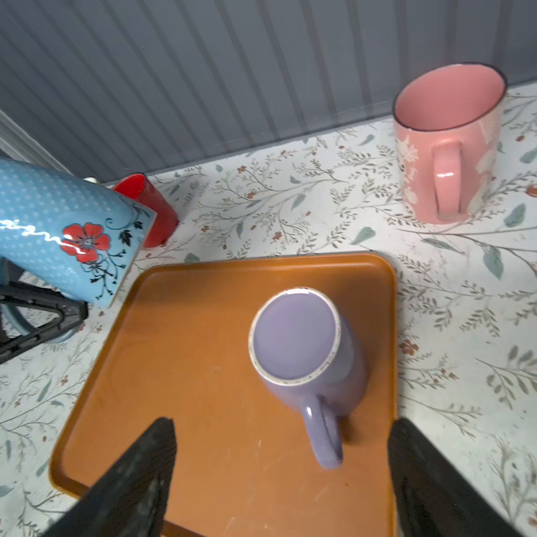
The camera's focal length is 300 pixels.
Prompt: To keep a napkin apart from the blue mug at pixel (70, 230), which side of the photo, right or left, should it be placed on?
Response: Right

Prompt: Using top-left origin pixel coordinates, which of the blue mug at pixel (70, 230) or the pink mug at pixel (448, 103) has the maximum vertical coordinate?
Response: The blue mug

Prompt: If the camera moved only as far as the pink mug at pixel (448, 103) is away, would it still fall short of the blue mug at pixel (70, 230)?
Response: No

Prompt: Which of the pink mug at pixel (448, 103) or the blue mug at pixel (70, 230) would a ball rolled straight from the camera at constant speed hit first, if aimed at each in turn?
Response: The blue mug

Prompt: Which side of the blue mug at pixel (70, 230) do I nudge, right or left, so it ends up farther from the middle of the image?
Response: Right

Prompt: In a coordinate system for this image where y increases upward, would the blue mug at pixel (70, 230) get a higher y value than the pink mug at pixel (448, 103)?
Response: No

